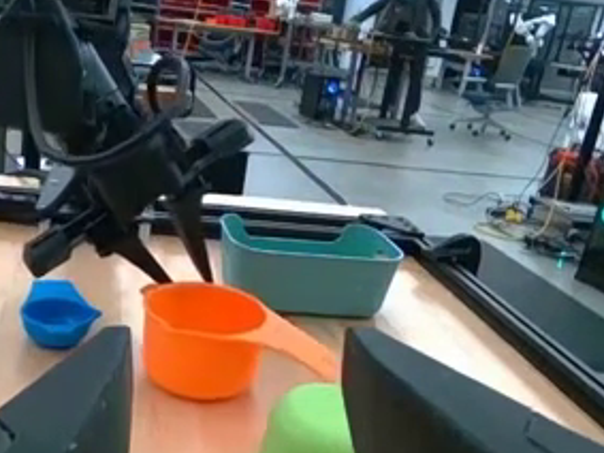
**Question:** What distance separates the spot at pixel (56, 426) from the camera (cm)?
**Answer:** It's about 6.8 cm away.

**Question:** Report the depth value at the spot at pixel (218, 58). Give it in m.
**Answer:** The spot at pixel (218, 58) sits about 5.477 m away.

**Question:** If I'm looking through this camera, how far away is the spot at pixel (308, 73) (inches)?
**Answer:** 224.0 in.

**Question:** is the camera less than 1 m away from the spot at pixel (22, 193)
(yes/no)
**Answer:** Yes

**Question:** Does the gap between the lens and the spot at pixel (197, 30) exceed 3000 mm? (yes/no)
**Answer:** Yes

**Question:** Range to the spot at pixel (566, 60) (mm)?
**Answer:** 5519 mm or so.

